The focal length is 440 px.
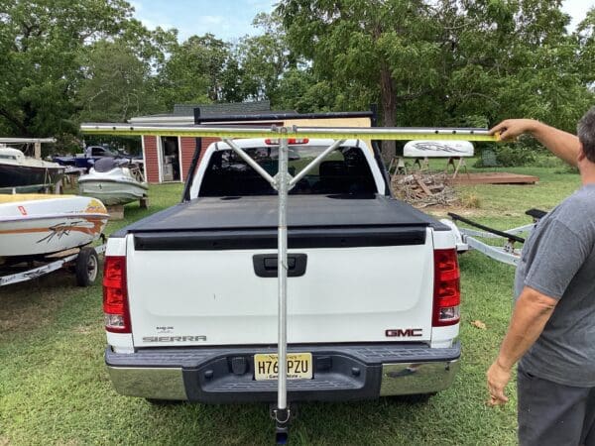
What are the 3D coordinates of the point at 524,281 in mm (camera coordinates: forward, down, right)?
(1700, 226, 867)

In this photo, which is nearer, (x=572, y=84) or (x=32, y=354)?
(x=32, y=354)

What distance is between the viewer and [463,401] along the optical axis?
10.7 feet

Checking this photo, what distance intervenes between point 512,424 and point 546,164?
1216 inches

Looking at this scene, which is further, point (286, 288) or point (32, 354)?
point (32, 354)

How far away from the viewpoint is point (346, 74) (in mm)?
16609

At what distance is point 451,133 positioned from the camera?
2.09m

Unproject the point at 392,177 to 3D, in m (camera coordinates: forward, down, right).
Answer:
(14.76, -1.50, 3.14)

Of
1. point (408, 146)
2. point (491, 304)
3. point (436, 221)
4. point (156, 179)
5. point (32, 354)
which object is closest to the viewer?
point (436, 221)

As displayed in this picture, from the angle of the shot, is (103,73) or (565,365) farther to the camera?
(103,73)

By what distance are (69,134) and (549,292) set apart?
30.4m

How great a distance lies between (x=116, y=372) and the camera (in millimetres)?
2379

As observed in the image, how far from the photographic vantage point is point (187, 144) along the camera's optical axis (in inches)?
885

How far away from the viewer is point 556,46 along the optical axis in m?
16.3

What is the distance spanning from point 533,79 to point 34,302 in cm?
1588

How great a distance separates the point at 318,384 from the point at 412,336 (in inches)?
22.4

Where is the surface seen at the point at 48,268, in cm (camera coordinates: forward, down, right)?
(519, 53, -291)

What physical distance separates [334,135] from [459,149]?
484 inches

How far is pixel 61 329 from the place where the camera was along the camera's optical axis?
4.63m

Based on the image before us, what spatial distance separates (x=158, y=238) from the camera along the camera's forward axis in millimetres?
2330

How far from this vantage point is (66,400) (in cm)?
334

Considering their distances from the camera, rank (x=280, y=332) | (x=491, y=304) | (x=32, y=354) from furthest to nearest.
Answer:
(x=491, y=304) > (x=32, y=354) > (x=280, y=332)

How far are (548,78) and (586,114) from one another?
53.2 ft
